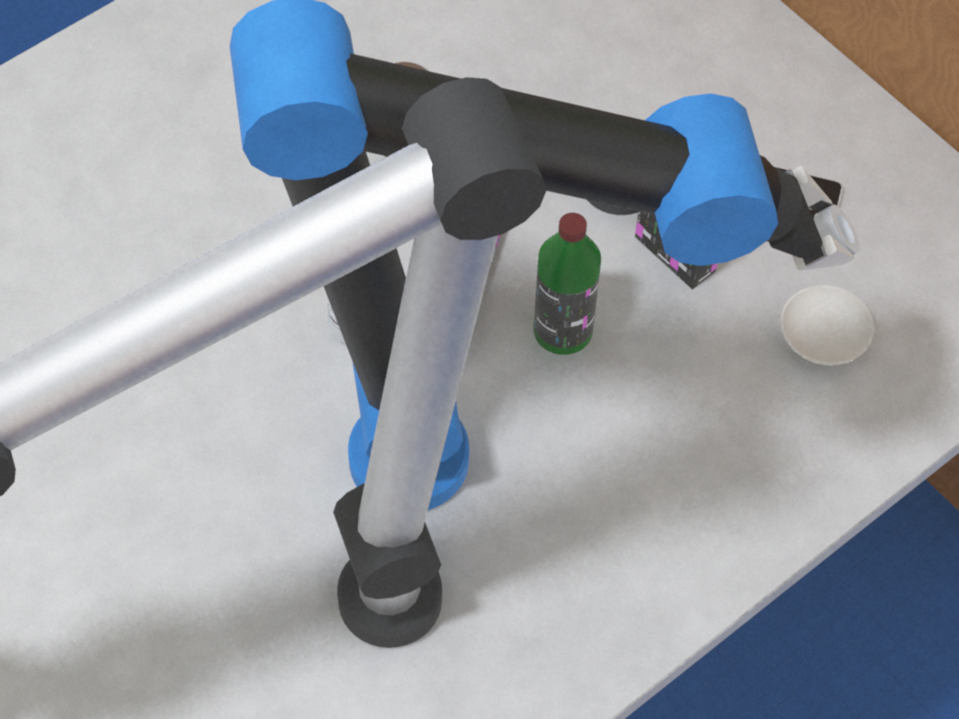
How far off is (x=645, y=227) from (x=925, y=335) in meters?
0.347

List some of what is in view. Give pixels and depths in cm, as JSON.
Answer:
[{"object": "bottle", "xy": [567, 287], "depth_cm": 218.4}]

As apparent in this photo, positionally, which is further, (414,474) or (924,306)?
(924,306)

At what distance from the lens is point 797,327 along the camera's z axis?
2320 mm

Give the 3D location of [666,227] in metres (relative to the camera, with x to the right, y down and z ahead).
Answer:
(0.158, -0.112, 1.697)

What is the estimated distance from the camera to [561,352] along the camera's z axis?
90.46 inches

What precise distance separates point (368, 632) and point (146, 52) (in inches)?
33.80

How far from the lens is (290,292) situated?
1.522 metres

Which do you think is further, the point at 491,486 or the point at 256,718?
the point at 491,486

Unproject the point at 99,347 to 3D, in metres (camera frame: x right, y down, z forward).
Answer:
(-0.288, -0.009, 1.522)

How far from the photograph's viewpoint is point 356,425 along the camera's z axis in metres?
2.211

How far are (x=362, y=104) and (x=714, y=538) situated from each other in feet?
2.517

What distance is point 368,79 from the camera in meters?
1.633

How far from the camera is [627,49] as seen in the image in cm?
254.0

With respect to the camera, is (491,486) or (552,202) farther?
(552,202)

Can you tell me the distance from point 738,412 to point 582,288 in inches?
9.33

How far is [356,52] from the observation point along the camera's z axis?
253.2 centimetres

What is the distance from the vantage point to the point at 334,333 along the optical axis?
2297 millimetres
